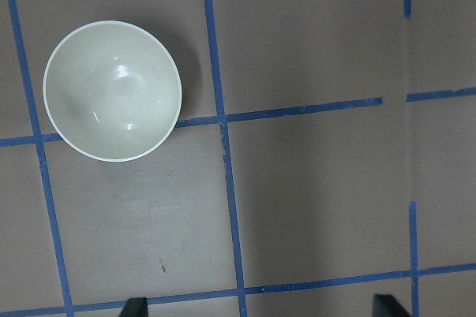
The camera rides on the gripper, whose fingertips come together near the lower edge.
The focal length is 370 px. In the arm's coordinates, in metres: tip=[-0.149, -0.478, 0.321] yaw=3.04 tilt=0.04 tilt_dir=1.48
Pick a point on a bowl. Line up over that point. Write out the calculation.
Bowl: pixel (112, 87)
Spot straight below the gripper: (238, 179)
Offset right in the picture ≈ -0.160 m
Offset up in the picture ≈ 0.119 m
Picture right, in the arm's axes = (cos(yaw), sin(yaw)) = (cos(3.04), sin(3.04)) = (-0.995, 0.101)
Picture up, in the arm's axes = (-sin(yaw), cos(yaw)) = (-0.101, -0.995)
Move = offset right × picture right + offset up × picture up = -0.160 × (-0.995, 0.101) + 0.119 × (-0.101, -0.995) = (0.147, -0.135) m
Goal = tip + move = (-0.149, -0.478) + (0.147, -0.135) = (-0.002, -0.613) m
Distance to move = √(0.147² + (-0.135)²) = 0.200 m
Lined up to begin with (within 0.02 m)? 0.200 ≥ 0.02, so no
